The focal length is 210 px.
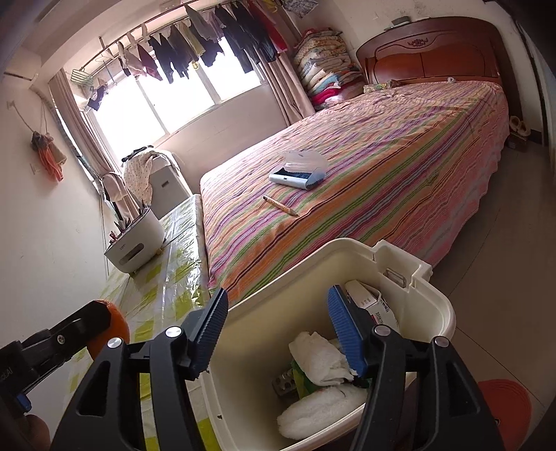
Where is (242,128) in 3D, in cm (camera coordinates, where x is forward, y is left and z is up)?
(253.4, 47.7, 141.7)

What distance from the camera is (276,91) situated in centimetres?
234.1

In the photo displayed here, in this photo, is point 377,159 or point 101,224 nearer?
point 377,159

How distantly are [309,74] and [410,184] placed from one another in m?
2.534

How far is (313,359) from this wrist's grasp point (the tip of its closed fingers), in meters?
0.125

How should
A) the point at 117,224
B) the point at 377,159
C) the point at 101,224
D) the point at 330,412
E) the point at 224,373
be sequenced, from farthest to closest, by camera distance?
the point at 101,224 → the point at 117,224 → the point at 377,159 → the point at 224,373 → the point at 330,412

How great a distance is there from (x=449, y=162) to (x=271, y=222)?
49.6 cm

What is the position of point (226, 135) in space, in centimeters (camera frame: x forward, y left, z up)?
(250.2, 66.9, 130.7)

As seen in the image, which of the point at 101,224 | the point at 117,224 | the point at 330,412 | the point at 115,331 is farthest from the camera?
the point at 101,224

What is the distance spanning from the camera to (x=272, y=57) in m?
1.875

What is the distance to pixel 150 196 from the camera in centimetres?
186.6

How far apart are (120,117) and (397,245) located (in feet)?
10.137

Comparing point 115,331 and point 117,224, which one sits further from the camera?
point 117,224

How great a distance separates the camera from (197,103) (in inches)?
88.11

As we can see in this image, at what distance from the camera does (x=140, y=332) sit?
0.950 feet

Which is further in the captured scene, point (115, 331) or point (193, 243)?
point (193, 243)

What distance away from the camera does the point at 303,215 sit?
1.084ft

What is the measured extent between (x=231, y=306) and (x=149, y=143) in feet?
8.947

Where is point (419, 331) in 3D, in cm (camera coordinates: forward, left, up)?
(16.3, -14.1, -9.5)

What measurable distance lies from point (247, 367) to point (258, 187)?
0.421 meters

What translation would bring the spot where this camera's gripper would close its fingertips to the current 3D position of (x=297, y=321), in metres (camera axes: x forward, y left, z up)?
(0.119, -0.023, -0.069)

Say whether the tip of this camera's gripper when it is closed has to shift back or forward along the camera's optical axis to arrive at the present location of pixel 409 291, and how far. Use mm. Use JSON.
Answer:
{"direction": "forward", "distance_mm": 36}

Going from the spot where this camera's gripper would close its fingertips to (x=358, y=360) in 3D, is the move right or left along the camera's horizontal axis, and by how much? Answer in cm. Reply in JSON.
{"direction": "right", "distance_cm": 2.9}

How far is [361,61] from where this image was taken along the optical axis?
1.672m

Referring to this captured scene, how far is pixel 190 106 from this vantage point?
7.287 ft

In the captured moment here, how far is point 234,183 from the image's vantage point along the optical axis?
0.739 meters

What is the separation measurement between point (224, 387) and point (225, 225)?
0.345 m
